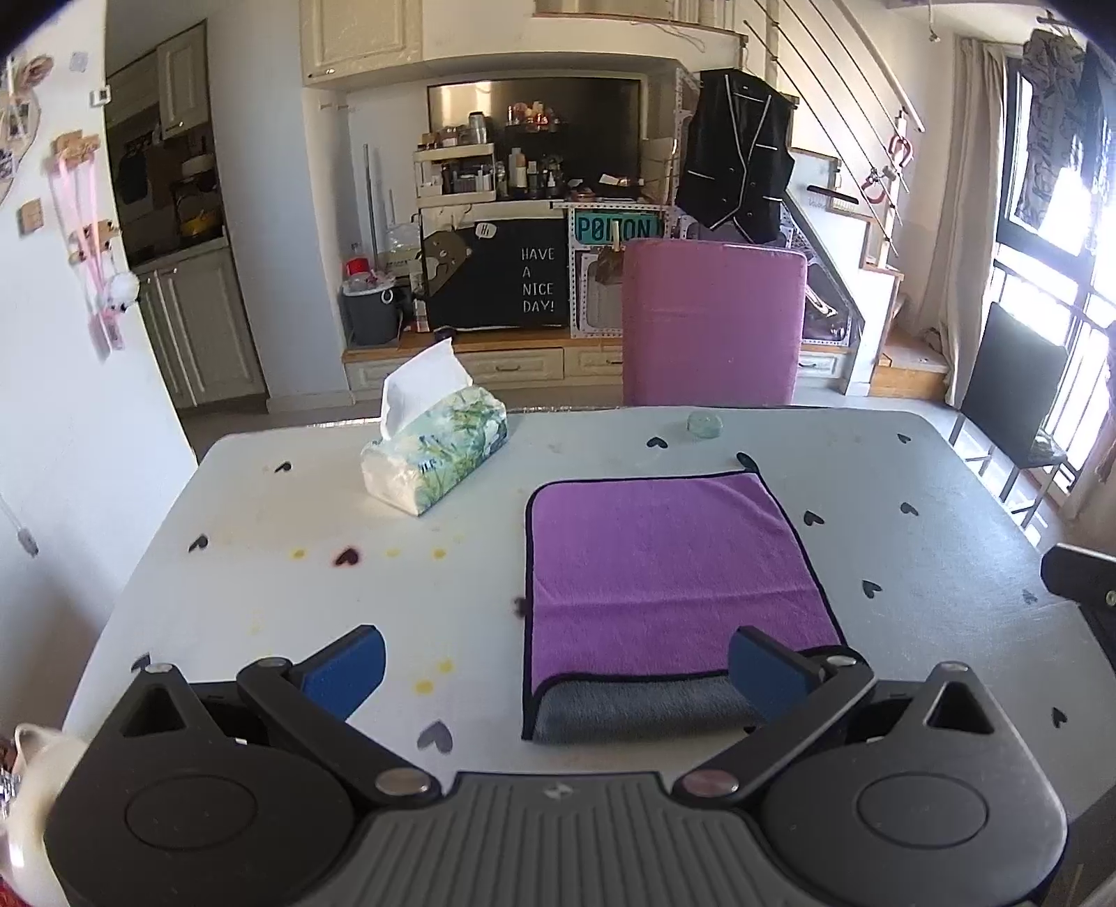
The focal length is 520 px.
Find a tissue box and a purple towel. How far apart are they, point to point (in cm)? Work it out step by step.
Tissue box: pixel (412, 470), depth ~ 54.3 cm
Purple towel: pixel (645, 574), depth ~ 50.5 cm
Offset in the image plane ~ 26.4 cm
Depth offset = 54.3 - 50.5 = 3.8 cm
Straight-line distance = sqrt(offset in the image plane**2 + depth offset**2) = sqrt(26.4**2 + 3.8**2) = 26.7 cm
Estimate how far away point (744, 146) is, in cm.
156.6
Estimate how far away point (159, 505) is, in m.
1.015
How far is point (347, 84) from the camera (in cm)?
154.7
